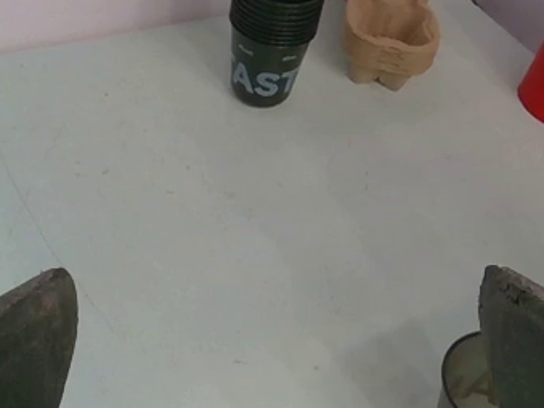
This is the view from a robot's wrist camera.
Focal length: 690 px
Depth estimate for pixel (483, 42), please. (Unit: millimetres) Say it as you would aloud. Nine hundred seven millimetres.
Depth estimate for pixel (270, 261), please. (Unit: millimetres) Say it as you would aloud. Six hundred four millimetres.
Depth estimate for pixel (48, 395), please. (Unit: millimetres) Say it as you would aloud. One hundred thirty-one millimetres.
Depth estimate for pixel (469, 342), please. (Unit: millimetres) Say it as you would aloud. Four hundred fifty-eight millimetres.
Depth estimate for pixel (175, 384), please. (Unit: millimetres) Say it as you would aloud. Five hundred thirteen millimetres.
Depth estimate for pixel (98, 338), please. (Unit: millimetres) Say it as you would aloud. Five hundred twenty-eight millimetres.
